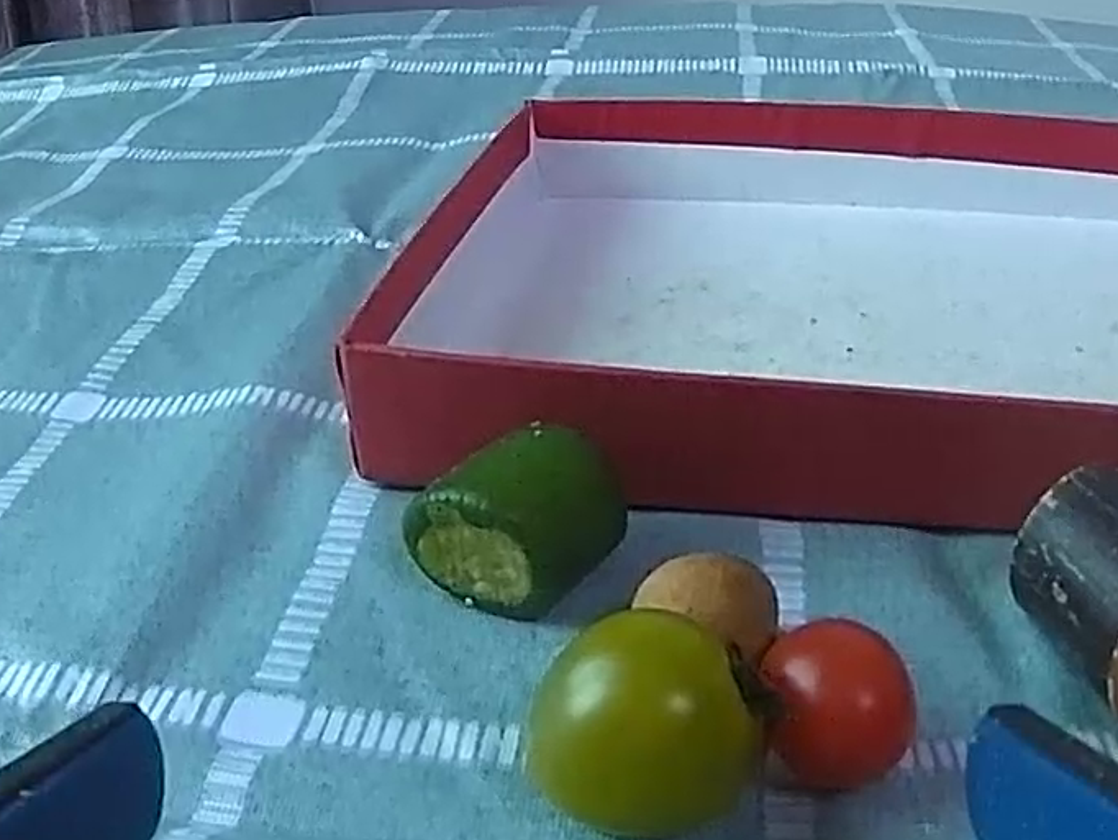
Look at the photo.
Input: For the green tomato at pixel 643,729, the stationary target, which direction must the red tomato at pixel 843,684 be moved horizontally in the image?
Output: left
Input: Is the green tomato at pixel 643,729 narrow enough to fit between the fingers when they open to 2 inches?
Output: yes
